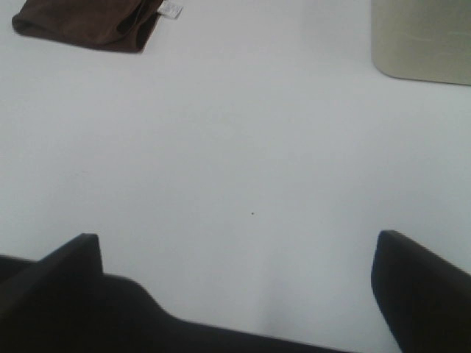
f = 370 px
Measured left/right from the fingertips, the towel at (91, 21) sits 6.8in left.
The forward distance from the fingertips along the tool axis to the towel is 15.8in.
In the eye-in-hand camera, the up/down gap between the gripper's aim and the towel is 2.9in up.
